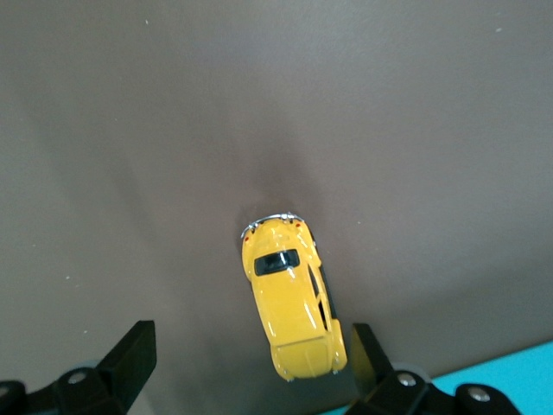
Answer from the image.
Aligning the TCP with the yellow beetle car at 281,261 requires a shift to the right.
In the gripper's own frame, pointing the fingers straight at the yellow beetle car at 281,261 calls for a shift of 0.5 in right and 1.0 in up.
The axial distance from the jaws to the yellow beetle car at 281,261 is 1.3 in.
